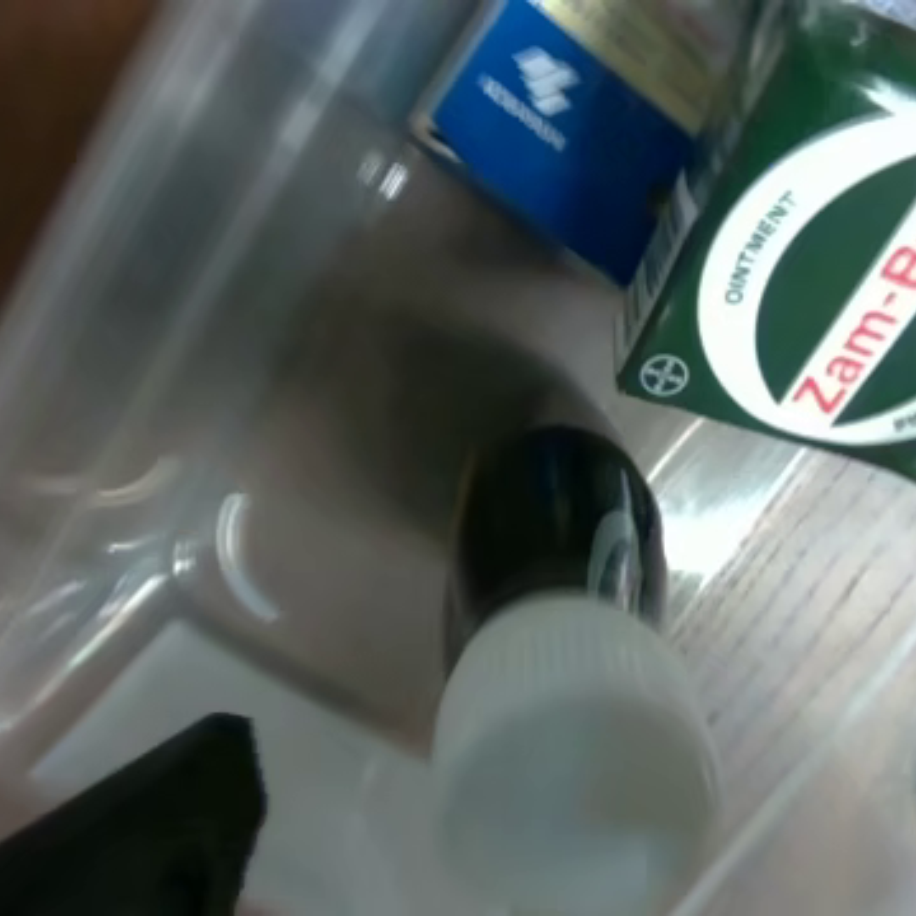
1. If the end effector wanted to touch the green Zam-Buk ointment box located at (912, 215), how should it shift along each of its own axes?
Right: 1.9 inches, then up: 2.1 inches, then forward: 1.9 inches
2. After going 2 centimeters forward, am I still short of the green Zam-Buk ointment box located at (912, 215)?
Yes
